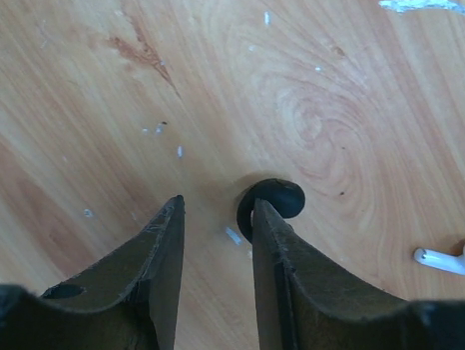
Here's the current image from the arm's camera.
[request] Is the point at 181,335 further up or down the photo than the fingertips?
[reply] In the photo, the point at 181,335 appears further down.
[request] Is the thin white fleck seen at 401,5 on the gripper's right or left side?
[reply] The thin white fleck seen at 401,5 is positioned to the gripper's right.
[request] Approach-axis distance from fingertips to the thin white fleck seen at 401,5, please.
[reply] The approach-axis offset between the TCP and the thin white fleck seen at 401,5 is 0.054 m.
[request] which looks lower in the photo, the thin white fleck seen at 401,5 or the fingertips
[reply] In the photo, the fingertips appear lower than the thin white fleck seen at 401,5.
